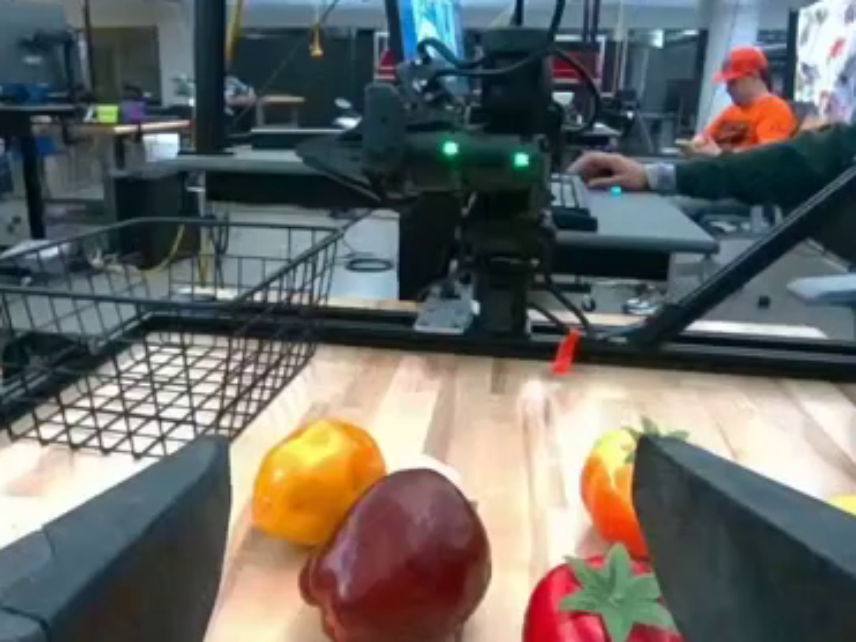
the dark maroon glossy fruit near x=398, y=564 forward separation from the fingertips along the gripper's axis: 0.172 meters
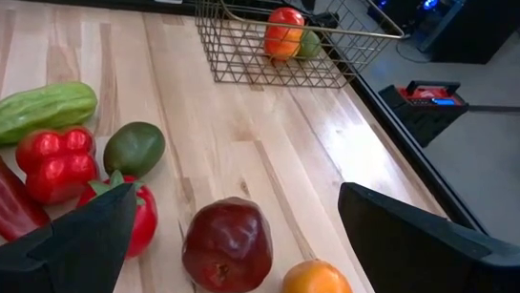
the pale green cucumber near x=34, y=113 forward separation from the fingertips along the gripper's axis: 0.199 meters
